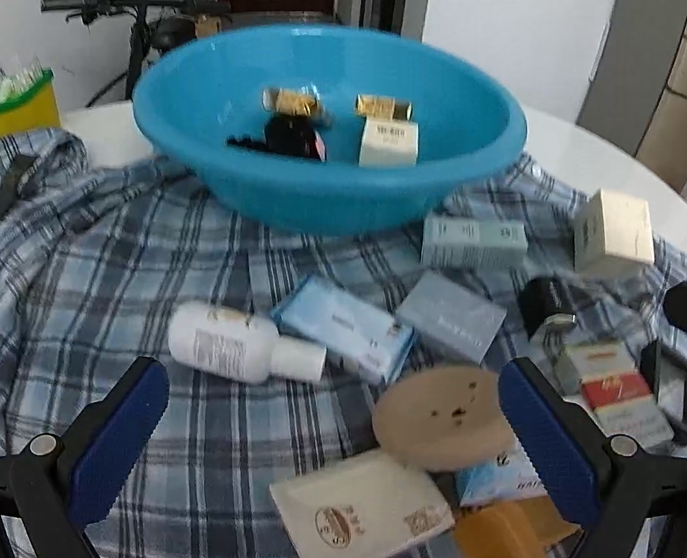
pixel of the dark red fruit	Not in the image
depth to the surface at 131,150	38.5 centimeters
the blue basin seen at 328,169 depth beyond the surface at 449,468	4.0 centimeters
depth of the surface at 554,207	34.6 centimeters
